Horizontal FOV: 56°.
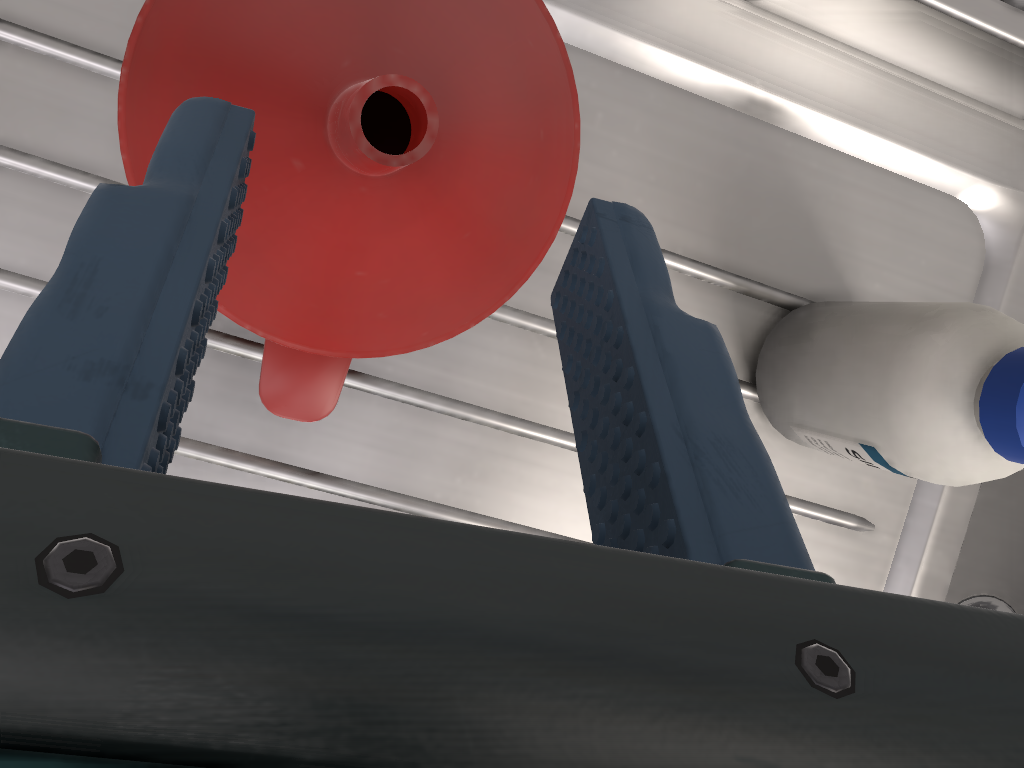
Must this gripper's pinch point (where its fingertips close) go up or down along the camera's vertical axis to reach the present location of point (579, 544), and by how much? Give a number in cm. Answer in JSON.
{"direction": "down", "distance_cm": 3.9}

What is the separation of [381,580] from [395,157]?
81 mm

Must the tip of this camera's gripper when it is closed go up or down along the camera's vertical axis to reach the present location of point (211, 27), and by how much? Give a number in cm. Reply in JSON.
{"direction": "up", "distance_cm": 5.0}

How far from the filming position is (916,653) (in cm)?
7.3

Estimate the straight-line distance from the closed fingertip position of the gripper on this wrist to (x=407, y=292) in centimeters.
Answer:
8.0

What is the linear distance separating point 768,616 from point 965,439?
29.3 cm

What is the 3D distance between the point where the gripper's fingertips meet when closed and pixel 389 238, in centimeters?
5.6

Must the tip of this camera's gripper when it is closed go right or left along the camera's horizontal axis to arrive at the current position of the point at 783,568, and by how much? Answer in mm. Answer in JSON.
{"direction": "right", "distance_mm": 41}

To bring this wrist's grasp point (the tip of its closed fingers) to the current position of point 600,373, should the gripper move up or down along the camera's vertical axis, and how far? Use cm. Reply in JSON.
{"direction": "down", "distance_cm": 2.6}

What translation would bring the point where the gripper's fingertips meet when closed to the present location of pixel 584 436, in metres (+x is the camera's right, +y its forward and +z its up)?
(0.025, -0.020, -0.034)

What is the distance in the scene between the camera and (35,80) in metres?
0.366

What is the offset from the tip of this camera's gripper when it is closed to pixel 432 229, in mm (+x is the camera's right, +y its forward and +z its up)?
(-2, 58, 6)

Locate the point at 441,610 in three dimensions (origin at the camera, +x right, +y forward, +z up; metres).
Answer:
(-0.005, 0.063, -0.015)

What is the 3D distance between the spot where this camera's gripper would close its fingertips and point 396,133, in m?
0.057

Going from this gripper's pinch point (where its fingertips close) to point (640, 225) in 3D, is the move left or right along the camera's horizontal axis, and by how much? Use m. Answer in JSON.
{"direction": "right", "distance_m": 0.034}

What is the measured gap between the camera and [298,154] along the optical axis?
187 millimetres

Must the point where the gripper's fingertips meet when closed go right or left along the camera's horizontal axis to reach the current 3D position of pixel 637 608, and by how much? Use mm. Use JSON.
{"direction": "right", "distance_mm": 24}

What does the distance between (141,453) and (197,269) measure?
29mm

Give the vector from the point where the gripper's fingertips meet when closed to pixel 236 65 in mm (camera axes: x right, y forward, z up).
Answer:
(-42, 50, 39)

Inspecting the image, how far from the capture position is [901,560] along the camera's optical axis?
46.9 cm
